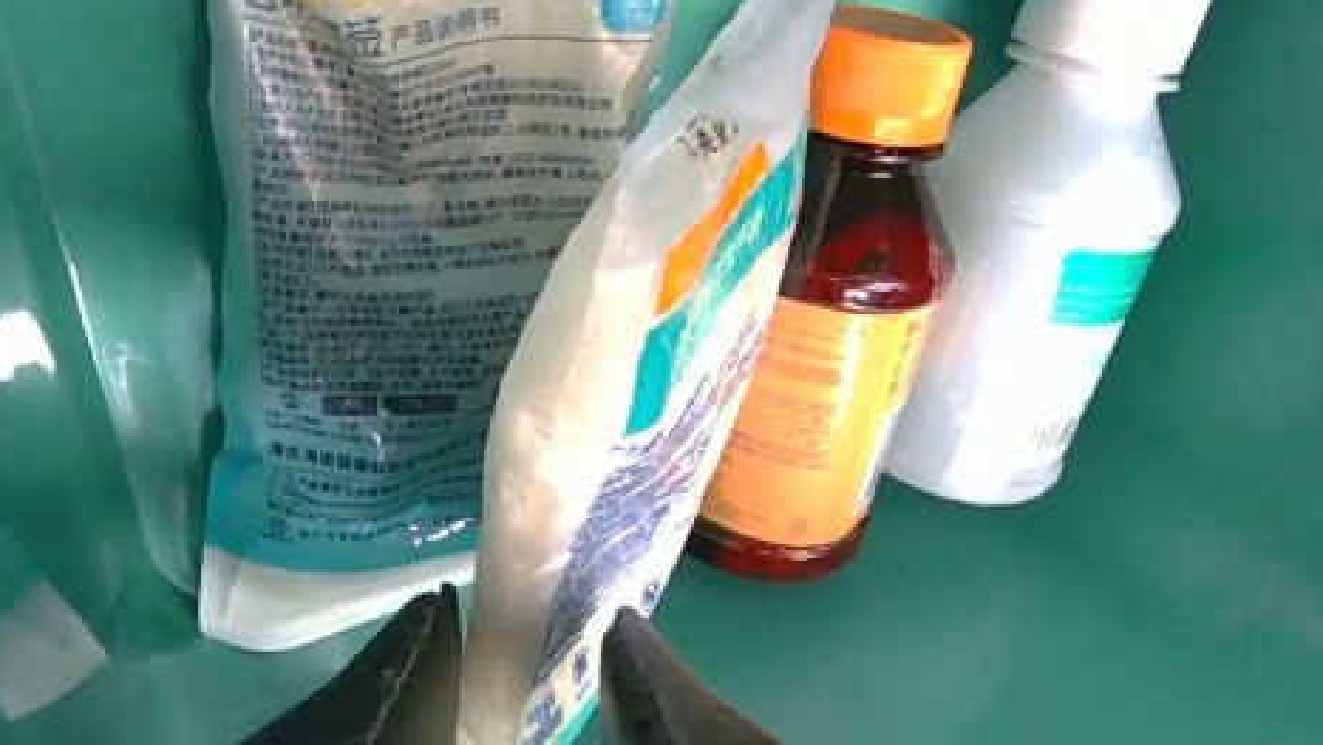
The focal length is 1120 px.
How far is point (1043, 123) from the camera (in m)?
0.190
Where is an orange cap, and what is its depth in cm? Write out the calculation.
Location: (888, 75)
Edges: (868, 142), (907, 14)
Span in pixels = sqrt((907 - 868)**2 + (142 - 14)**2) = 134 px
Real span ~ 2.2 cm
Depth = focal length * real span / span in pixels = 1120 * 2.2 / 134 = 18.4 cm
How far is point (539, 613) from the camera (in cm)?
13.0
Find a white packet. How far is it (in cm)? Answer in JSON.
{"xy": [624, 386], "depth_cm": 12.0}
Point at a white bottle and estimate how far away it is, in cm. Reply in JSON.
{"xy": [1052, 182], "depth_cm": 18.9}
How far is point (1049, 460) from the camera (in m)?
0.219
